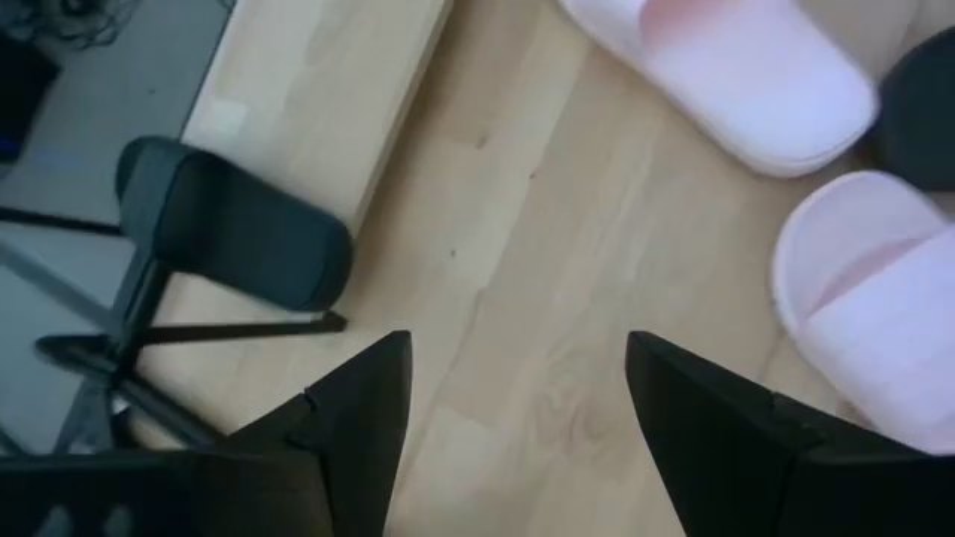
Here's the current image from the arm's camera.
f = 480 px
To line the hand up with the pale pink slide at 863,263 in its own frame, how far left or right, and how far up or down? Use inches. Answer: 8.2 inches right / 1.3 inches down.
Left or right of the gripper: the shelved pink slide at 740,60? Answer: Right.
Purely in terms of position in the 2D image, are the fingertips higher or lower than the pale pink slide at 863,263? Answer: Lower.
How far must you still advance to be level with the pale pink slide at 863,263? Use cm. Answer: Approximately 16.5 centimeters.
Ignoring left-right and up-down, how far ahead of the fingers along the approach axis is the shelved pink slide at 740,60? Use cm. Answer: Approximately 24.6 centimeters.
